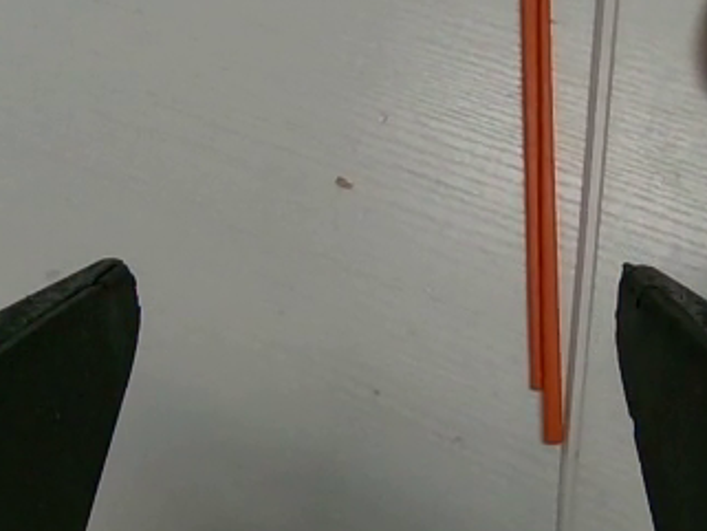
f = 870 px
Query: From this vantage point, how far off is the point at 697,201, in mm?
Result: 312 millimeters
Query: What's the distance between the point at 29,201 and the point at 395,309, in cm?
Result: 15.3 centimeters
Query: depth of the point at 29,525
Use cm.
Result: 11.4 centimeters
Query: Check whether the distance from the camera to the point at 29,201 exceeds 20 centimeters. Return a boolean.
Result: true
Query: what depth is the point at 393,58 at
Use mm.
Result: 332 millimeters
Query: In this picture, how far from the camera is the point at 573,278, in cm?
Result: 31.8 centimeters
